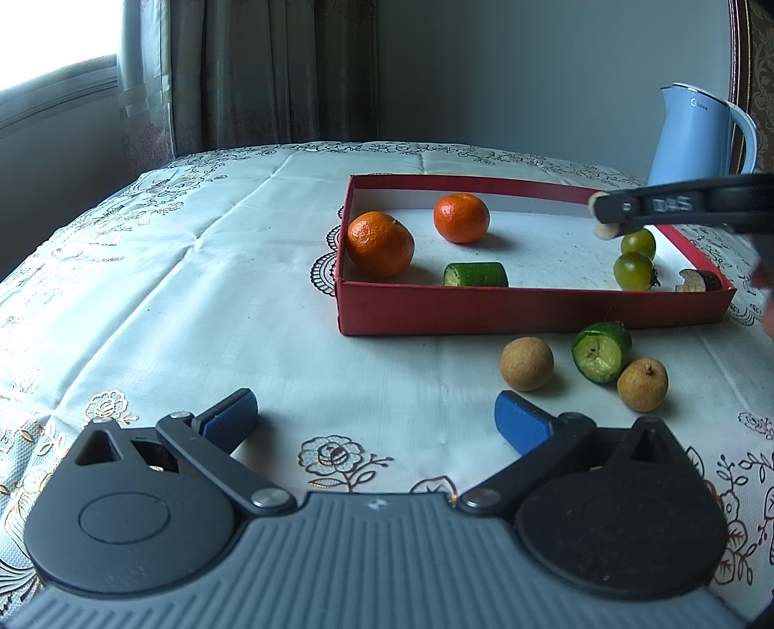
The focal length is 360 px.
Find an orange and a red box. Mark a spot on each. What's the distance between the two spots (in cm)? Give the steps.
Orange: at (380, 245), depth ≈ 21.6 cm
Red box: at (549, 217), depth ≈ 33.5 cm
Difference across the image ≈ 18.4 cm
Depth difference = 33.5 - 21.6 = 11.9 cm
Total distance = sqrt(difference across the image^2 + depth difference^2) = sqrt(18.4^2 + 11.9^2) = 21.9 cm
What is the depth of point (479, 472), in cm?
12.6
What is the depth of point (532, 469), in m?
0.07
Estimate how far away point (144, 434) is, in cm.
8.3
